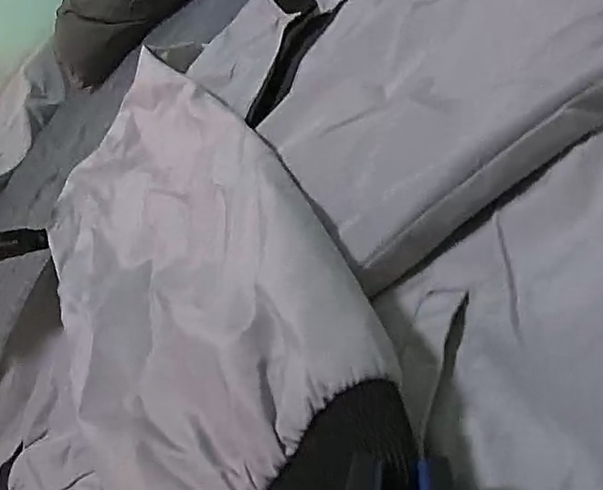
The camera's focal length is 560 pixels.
Camera-to-surface at (104, 113) range?
1: 16.8 centimetres 2: 28.7 centimetres 3: 83.8 centimetres 4: 49.0 centimetres
3: 83.8 centimetres
in the picture how much farther away the surface at (22, 72) is than the surface at (0, 335)
1: 42.5 centimetres 2: 153.0 centimetres 3: 80.6 centimetres
3: 80.6 centimetres
What's the distance from my viewpoint to the surface at (389, 380)?
1: 15.0 centimetres 2: 24.8 centimetres 3: 40.9 centimetres 4: 9.1 centimetres
1: 15.0 centimetres
How far does the camera sit from the surface at (473, 410)?
1: 58.4 centimetres 2: 23.3 centimetres 3: 36.9 centimetres 4: 14.7 centimetres
4: 14.7 centimetres
What's the depth to the surface at (324, 308)?
1: 37.2 centimetres 2: 79.3 centimetres 3: 169.2 centimetres 4: 17.5 centimetres
4: 17.5 centimetres
